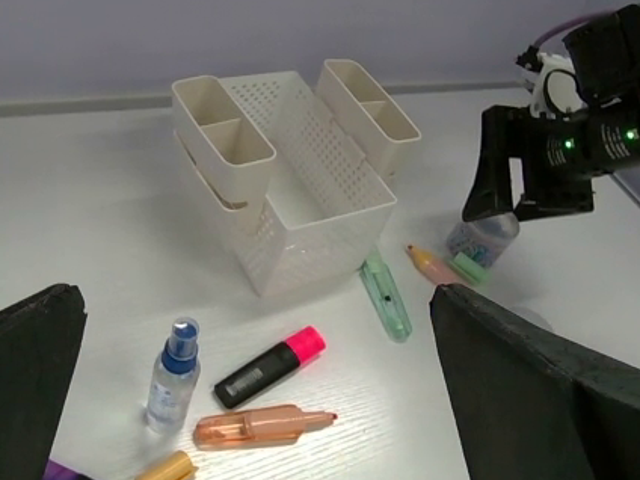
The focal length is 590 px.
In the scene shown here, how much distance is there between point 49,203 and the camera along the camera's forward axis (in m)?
0.545

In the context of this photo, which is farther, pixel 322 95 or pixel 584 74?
pixel 322 95

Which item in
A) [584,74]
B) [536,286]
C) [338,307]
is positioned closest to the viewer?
[584,74]

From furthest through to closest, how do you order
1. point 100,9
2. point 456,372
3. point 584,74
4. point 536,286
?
point 536,286
point 100,9
point 584,74
point 456,372

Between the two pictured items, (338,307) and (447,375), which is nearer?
(447,375)

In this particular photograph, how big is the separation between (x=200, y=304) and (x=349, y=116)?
22.3 centimetres

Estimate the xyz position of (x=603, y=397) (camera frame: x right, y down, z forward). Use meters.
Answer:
(0.036, 0.020, 0.078)

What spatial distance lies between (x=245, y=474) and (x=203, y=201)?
0.240 m

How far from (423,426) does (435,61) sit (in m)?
0.574

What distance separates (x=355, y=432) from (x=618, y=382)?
42.9 centimetres

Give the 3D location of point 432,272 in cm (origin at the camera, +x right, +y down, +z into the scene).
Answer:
(11.6, 3.4, 62.4)

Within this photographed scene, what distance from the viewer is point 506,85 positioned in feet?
3.175

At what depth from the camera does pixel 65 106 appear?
2.132ft

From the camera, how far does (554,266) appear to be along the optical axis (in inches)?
27.43

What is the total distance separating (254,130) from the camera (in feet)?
1.589

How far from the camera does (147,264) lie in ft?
1.753

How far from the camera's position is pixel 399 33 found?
2.667 feet

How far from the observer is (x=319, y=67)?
79.6 cm

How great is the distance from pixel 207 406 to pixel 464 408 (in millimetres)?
369

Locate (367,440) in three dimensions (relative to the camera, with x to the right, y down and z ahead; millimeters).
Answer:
(38, 164, 489)

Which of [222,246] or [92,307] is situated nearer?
[92,307]

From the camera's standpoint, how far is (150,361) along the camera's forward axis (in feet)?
1.559

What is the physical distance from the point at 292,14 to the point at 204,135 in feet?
1.050
